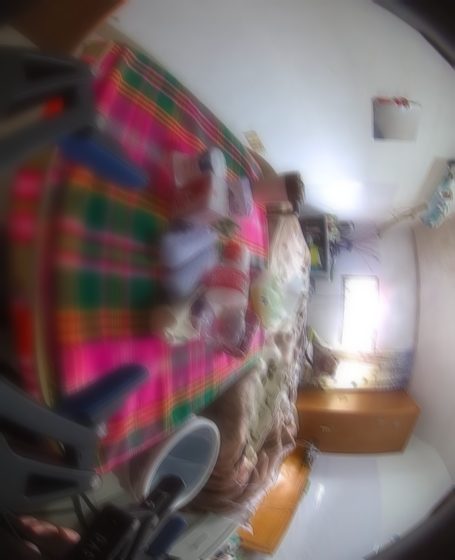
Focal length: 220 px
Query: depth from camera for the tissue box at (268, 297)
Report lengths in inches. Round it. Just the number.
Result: 19
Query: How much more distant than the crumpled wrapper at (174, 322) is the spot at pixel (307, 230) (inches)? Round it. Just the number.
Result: 86
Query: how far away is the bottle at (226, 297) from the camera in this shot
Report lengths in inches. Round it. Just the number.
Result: 11
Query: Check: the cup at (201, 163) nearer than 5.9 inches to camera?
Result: no
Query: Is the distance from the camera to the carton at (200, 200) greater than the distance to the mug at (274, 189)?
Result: no
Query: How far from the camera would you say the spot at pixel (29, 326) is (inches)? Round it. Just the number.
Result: 5
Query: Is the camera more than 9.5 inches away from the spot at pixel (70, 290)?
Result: no
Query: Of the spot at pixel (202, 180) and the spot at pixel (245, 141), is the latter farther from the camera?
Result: yes
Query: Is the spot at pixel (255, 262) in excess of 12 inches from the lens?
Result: yes
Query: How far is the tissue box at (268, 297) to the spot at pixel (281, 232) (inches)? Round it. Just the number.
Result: 18
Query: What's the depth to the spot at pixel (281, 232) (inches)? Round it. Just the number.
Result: 33
